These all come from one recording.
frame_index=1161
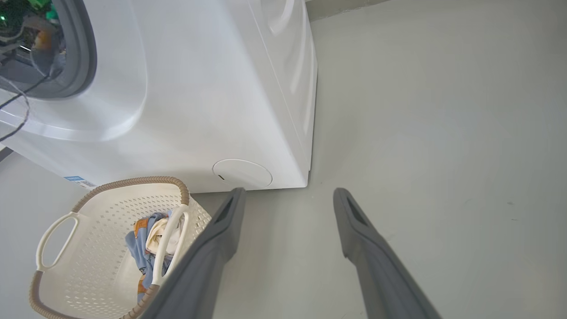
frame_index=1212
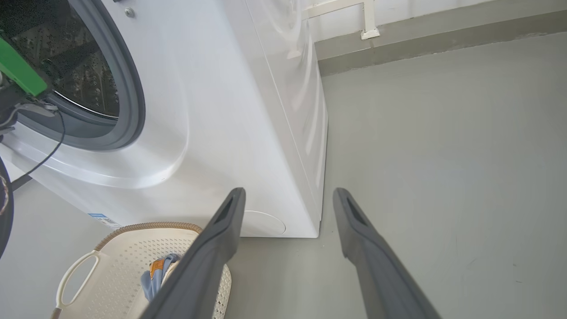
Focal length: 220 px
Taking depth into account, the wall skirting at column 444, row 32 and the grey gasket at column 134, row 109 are 100.1 centimetres apart.
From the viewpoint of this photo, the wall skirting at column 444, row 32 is 78.2 centimetres away.
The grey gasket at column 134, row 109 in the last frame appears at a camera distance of 27.6 centimetres.
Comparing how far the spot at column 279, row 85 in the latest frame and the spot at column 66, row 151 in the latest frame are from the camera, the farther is the spot at column 66, row 151 in the latest frame.
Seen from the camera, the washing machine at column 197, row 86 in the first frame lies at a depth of 23.9 centimetres.
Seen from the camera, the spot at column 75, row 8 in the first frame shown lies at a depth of 20.0 centimetres.
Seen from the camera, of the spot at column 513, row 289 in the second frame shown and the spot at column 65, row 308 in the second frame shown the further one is the spot at column 65, row 308 in the second frame shown.
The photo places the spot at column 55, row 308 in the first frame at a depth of 31.4 centimetres.
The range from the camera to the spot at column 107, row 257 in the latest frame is 44.1 centimetres.
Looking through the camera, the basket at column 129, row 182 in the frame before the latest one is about 40.6 centimetres away.
